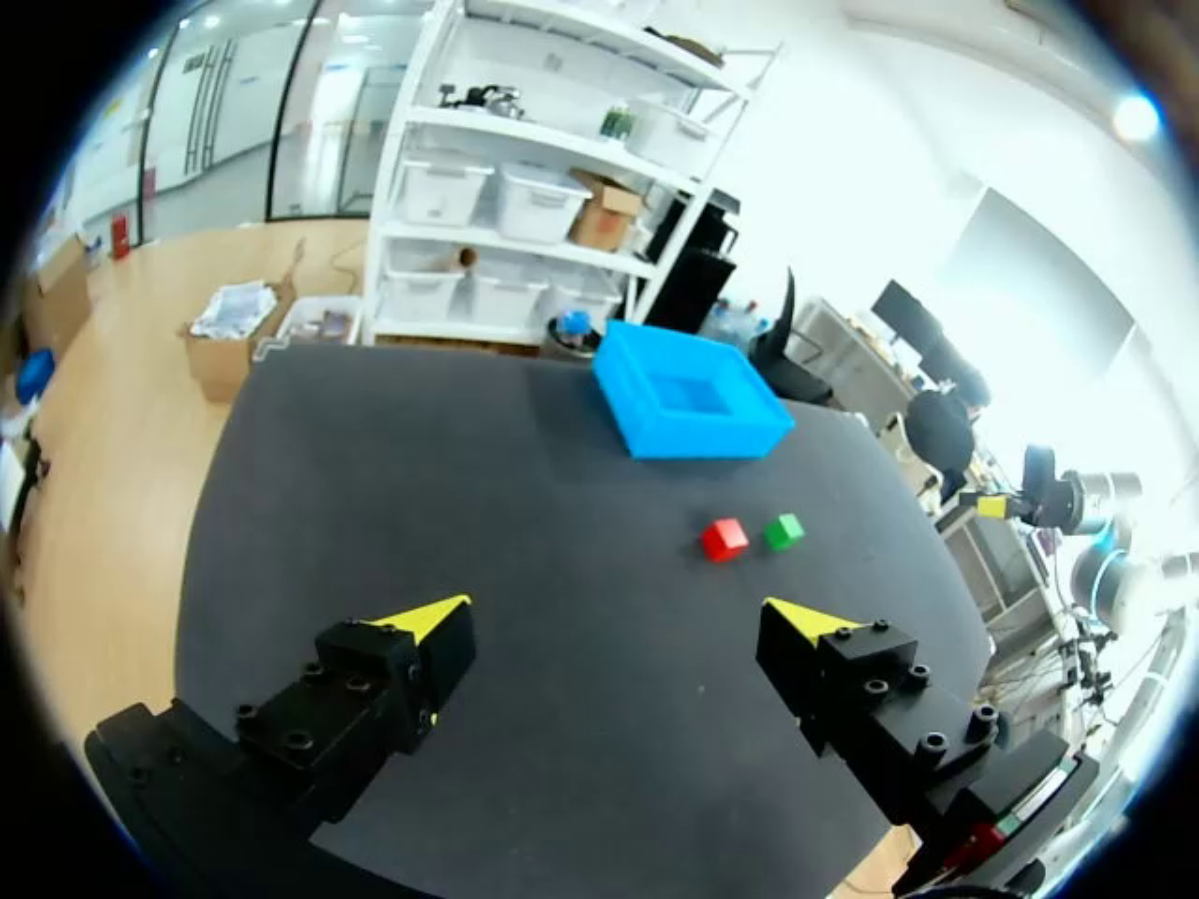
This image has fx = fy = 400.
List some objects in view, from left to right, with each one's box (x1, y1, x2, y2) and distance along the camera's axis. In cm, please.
white plastic storage box: [275, 296, 362, 345], 113.2 cm
white storage shelf: [373, 303, 543, 346], 140.2 cm
white plastic storage box: [378, 242, 465, 322], 121.6 cm
white storage shelf: [382, 208, 654, 277], 113.0 cm
white plastic storage box: [399, 150, 495, 227], 94.1 cm
white plastic storage box: [470, 258, 547, 328], 138.7 cm
white plastic storage box: [498, 163, 592, 243], 109.7 cm
white plastic storage box: [540, 266, 622, 322], 164.2 cm
cardboard box: [570, 169, 643, 251], 126.8 cm
blue plastic bin: [594, 322, 794, 459], 53.7 cm
white plastic storage box: [626, 99, 721, 178], 103.6 cm
red cube: [701, 519, 749, 562], 36.1 cm
black office chair: [749, 268, 834, 405], 155.5 cm
green cube: [764, 513, 804, 551], 41.1 cm
computer monitor: [871, 281, 942, 356], 232.5 cm

